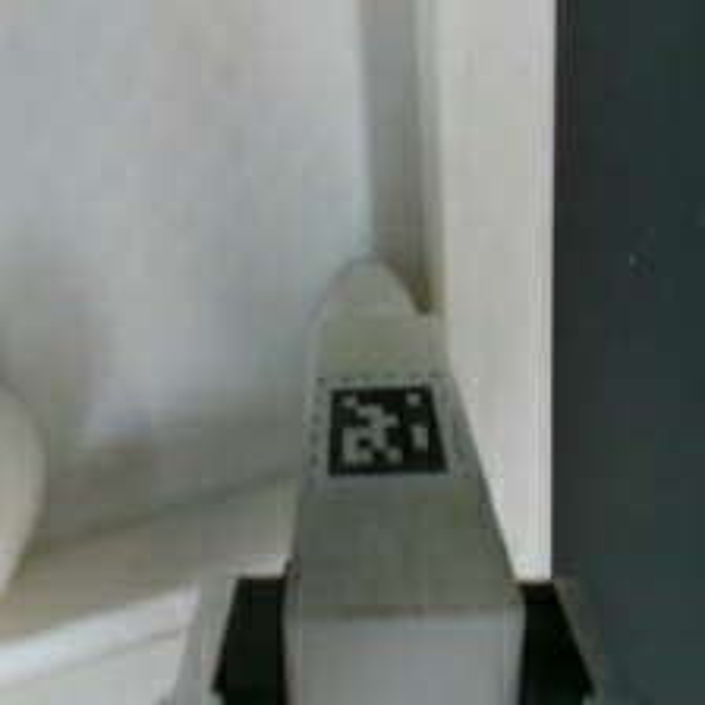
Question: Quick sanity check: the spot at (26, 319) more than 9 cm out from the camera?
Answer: Yes

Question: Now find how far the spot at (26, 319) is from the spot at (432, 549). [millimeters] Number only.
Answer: 128

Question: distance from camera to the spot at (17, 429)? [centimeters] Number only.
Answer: 14.4

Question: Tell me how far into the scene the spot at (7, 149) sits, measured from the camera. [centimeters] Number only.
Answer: 13.2

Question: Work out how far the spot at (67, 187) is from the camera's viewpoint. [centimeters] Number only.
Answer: 13.6

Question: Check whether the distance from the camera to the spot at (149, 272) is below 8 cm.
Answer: No

